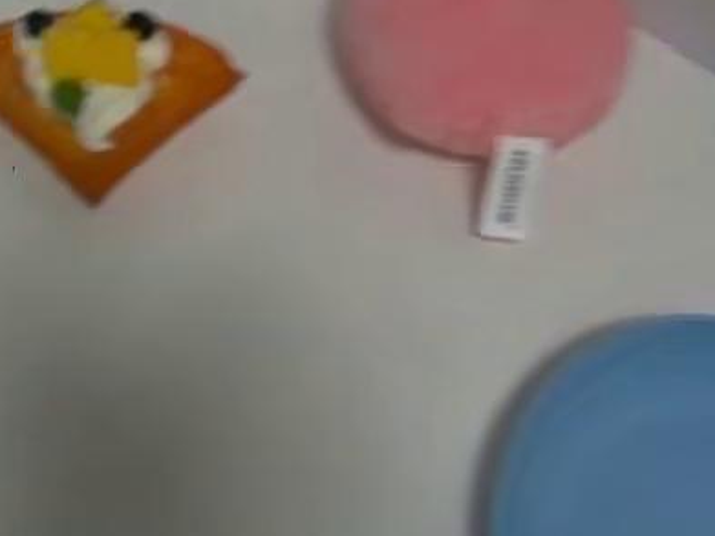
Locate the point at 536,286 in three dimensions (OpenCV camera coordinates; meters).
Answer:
(0.073, 0.006, 0.498)

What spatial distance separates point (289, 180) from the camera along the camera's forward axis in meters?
0.50

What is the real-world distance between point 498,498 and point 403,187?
147 mm

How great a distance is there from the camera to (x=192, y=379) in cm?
44.6

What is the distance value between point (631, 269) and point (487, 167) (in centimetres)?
7.5

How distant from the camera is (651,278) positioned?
51.0 cm

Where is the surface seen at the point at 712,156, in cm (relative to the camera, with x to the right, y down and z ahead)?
(16.3, -5.2, 55.2)

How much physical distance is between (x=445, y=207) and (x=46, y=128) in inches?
6.65

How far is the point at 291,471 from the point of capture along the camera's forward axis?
0.44m

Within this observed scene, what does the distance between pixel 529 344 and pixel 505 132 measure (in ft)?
0.28

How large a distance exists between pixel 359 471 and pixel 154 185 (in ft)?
0.47

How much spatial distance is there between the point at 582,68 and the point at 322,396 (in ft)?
0.56

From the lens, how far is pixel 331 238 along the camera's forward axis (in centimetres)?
48.9

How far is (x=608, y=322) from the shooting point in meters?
0.49

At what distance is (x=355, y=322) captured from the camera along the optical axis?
471mm

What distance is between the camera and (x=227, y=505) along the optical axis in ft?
1.39

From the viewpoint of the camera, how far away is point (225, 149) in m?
0.50

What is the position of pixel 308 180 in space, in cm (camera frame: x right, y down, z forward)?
(-2.1, -3.8, 50.1)
